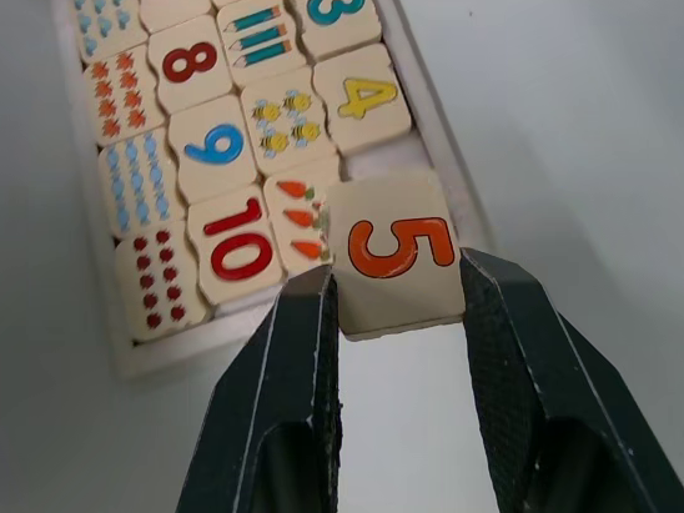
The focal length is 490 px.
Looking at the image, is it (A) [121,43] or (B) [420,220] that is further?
(A) [121,43]

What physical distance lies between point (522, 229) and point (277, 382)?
0.115 m

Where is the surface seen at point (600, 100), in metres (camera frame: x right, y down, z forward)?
(0.086, -0.052, 0.158)

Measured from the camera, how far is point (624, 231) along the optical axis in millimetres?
150

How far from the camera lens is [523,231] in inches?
6.09

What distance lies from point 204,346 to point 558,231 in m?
0.121

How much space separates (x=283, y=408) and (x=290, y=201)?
11.0cm

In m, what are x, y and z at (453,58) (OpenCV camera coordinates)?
(0.039, -0.070, 0.168)

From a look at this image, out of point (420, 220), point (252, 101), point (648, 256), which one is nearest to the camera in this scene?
point (420, 220)

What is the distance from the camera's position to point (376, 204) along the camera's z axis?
10.6cm

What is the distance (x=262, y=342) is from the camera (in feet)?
0.237

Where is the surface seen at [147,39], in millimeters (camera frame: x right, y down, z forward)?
(-75, -84, 184)

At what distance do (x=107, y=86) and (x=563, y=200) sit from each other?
0.558 ft

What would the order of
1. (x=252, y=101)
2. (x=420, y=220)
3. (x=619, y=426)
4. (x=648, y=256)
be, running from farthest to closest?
(x=252, y=101) > (x=648, y=256) > (x=420, y=220) > (x=619, y=426)

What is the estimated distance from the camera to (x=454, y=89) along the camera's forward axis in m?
0.166

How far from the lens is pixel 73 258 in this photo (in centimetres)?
17.7

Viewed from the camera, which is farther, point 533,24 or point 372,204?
point 533,24

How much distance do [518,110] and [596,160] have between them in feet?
0.098

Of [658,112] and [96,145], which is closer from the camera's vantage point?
[658,112]

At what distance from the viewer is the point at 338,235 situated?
103 millimetres

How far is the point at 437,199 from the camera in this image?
0.345 ft

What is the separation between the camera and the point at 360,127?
0.165 metres

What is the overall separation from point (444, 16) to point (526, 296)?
0.439 feet
